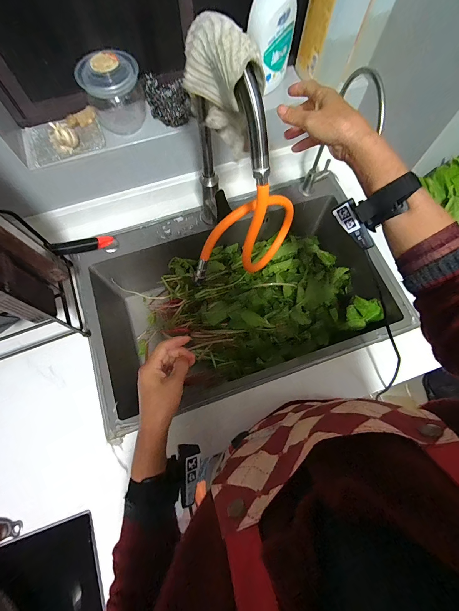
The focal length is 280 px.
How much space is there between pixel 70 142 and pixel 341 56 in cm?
55.4

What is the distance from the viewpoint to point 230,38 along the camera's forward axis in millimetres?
283

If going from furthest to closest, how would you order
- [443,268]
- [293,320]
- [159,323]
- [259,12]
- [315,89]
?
[159,323] > [293,320] > [259,12] > [315,89] > [443,268]

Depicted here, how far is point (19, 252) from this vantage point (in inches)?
16.68

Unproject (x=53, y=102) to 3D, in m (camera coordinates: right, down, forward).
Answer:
(-0.348, -0.402, 0.550)

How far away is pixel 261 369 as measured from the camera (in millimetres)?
700

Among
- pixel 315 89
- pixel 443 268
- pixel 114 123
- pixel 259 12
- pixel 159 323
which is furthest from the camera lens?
pixel 159 323

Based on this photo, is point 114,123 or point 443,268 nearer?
point 443,268

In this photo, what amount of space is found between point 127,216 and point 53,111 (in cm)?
23.9

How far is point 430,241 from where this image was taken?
0.988ft

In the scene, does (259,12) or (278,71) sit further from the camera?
(278,71)

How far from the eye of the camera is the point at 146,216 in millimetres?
713

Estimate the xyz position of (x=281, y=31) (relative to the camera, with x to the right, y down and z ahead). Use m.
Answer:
(0.094, -0.502, 0.507)

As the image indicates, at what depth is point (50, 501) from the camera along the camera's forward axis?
0.514 m

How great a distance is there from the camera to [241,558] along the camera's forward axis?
0.616 feet

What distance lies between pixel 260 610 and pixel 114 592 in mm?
230

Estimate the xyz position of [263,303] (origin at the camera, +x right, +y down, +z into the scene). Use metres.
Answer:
(0.090, -0.007, 0.739)

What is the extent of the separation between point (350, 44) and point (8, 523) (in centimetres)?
107.8

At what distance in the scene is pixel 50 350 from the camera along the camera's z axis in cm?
59.4

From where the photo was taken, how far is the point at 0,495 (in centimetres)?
50.9

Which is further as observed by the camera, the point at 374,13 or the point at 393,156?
the point at 374,13

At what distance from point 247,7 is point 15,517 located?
0.985 metres

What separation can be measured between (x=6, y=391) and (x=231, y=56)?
69.5cm
